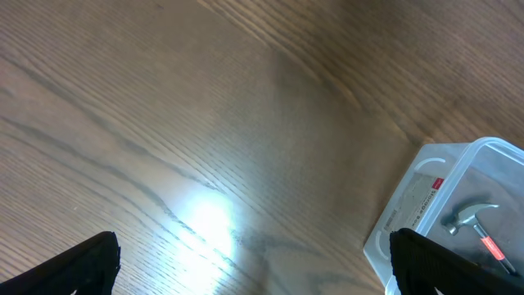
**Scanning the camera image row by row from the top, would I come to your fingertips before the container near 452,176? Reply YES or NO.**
NO.

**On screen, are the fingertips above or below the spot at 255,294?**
Above.

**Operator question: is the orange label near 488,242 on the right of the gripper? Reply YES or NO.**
YES.

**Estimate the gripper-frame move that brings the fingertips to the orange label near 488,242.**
Right: 28cm, down: 18cm, forward: 18cm.

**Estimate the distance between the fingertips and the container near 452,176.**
23cm.

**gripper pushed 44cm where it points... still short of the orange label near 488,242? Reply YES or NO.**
NO.

